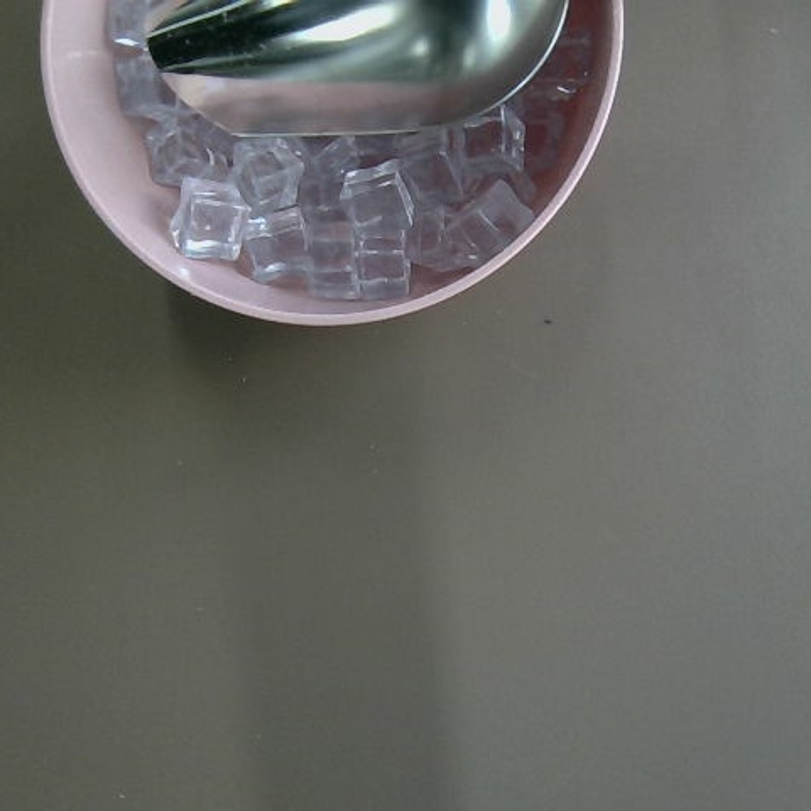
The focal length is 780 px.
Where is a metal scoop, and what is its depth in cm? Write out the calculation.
Location: (264, 66)
Opposite edges: (161, 67), (538, 67)
Size in pixels = 538 - 161 = 377 px
Actual size ≈ 13.4 cm
Distance from the camera = focal length * actual size / size in pixels = 780 * 13.4 / 377 = 27.7 cm
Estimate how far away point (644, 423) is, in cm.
35.3
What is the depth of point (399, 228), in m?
0.304
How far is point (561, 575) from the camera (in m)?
0.355
